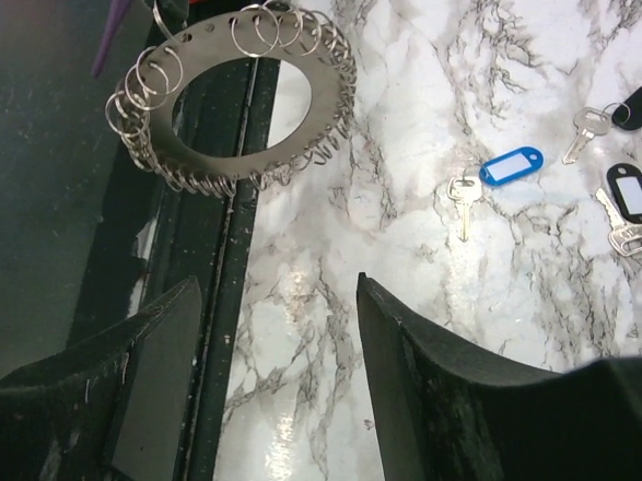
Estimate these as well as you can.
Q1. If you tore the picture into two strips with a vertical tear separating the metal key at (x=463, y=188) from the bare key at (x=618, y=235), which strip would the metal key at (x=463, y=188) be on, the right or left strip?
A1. left

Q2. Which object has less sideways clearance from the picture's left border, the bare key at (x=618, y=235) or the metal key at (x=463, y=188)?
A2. the metal key

